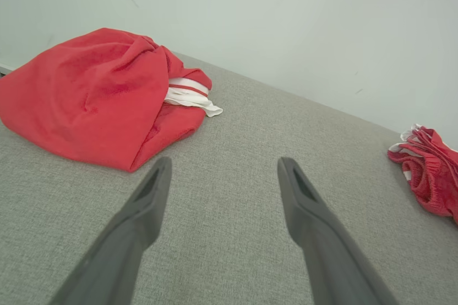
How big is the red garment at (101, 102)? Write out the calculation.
Physical size ≈ 15.1 cm
Edge pixels: (36, 143), (176, 57)
Apparent size = √((176 − 36)² + (143 − 57)²) = 164 px
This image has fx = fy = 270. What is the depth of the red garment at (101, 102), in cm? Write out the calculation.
Depth = focal length × physical size / apparent size = 270 × 15.1 / 164 = 24.9 cm
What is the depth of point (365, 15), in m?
0.532
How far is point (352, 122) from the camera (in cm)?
42.9
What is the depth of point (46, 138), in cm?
22.0
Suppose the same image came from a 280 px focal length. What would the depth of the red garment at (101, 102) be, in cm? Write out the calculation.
Depth = focal length × physical size / apparent size = 280 × 15.1 / 164 = 25.8 cm
